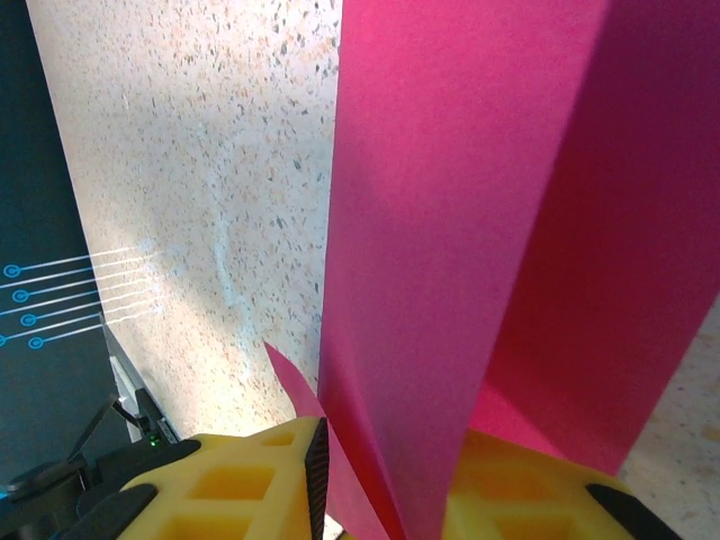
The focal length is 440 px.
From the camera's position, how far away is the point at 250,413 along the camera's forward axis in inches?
9.59

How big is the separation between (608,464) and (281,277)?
0.125 meters

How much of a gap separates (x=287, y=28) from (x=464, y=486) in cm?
13.1

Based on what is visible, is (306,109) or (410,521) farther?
(306,109)

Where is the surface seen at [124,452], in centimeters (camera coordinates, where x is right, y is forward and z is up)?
(-22.5, 41.4, -16.9)

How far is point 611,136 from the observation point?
6.5 cm

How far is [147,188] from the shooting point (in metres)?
0.291

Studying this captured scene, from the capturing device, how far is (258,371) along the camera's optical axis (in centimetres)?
21.9

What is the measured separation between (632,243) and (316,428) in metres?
0.062

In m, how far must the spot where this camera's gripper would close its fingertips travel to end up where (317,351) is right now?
0.076

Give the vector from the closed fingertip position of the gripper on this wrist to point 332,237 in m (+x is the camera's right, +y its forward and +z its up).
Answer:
(-0.010, 0.041, 0.046)

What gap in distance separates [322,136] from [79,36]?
12.76 inches

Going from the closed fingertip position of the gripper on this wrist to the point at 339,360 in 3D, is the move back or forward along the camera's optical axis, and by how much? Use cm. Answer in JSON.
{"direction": "forward", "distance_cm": 4.6}

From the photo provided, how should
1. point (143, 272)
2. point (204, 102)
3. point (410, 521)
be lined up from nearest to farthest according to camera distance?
point (410, 521) → point (204, 102) → point (143, 272)

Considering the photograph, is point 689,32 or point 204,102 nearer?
point 689,32

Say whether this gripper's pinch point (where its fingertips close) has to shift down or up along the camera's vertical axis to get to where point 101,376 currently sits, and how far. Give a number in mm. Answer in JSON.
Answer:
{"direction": "down", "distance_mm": 125}

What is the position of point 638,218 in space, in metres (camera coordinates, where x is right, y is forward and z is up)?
(0.042, 0.066, 0.008)

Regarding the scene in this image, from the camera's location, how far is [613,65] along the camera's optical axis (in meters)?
0.062

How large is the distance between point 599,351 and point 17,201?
686 millimetres

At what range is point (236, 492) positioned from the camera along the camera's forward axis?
69 mm

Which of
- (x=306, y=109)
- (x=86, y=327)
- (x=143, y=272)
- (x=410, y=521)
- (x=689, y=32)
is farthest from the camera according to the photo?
(x=86, y=327)

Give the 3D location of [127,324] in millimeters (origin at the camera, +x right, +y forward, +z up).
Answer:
(-262, 490, -56)

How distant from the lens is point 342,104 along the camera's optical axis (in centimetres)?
11.6

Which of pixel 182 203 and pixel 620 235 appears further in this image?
pixel 182 203

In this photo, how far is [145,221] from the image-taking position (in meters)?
0.317

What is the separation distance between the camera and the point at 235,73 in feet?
0.535

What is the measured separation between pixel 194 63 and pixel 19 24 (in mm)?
491
